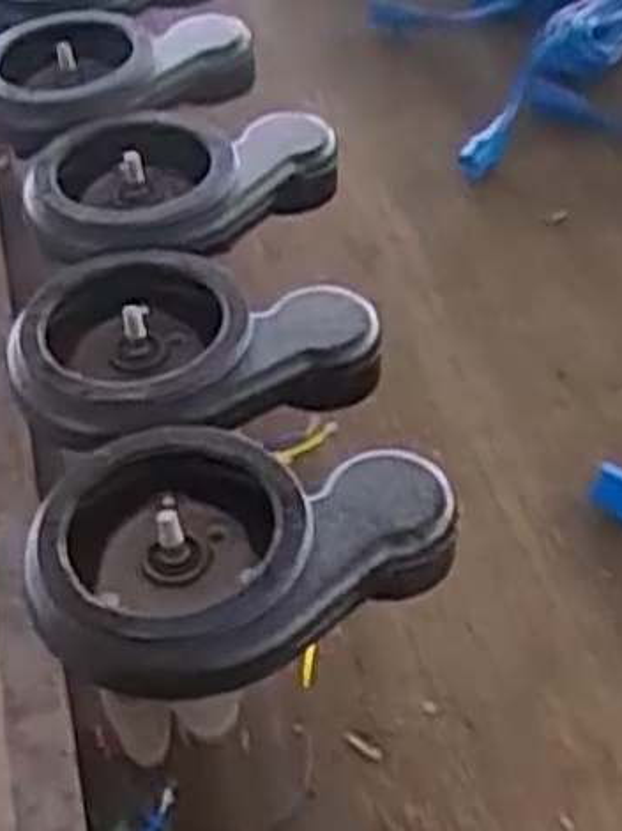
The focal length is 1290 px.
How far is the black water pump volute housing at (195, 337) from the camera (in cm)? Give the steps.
Edges: (7, 365), (377, 310)
True span ≈ 17.9 cm
Span in pixels = sqrt((377 - 7)^2 + (365 - 310)^2) = 374 px
Distance from the camera = focal length * true span / span in pixels = 1290 * 17.9 / 374 = 61.7 cm
